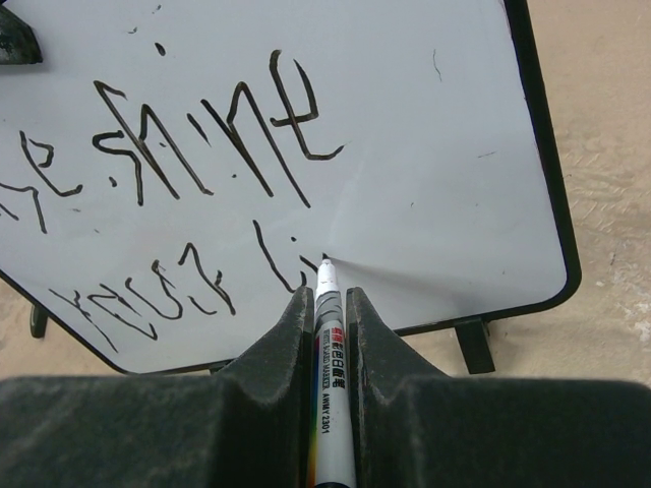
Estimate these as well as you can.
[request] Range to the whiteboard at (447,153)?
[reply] 0.157 m
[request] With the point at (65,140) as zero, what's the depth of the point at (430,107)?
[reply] -0.036 m
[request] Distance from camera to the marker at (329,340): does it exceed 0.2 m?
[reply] nope
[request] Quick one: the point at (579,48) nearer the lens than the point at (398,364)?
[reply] nope
